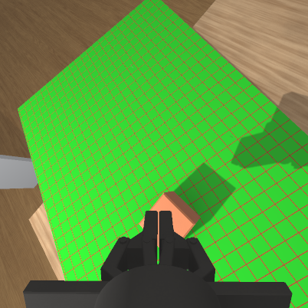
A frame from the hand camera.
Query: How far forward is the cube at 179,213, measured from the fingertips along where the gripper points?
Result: Estimated 24mm.
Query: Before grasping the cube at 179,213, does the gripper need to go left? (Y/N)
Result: N
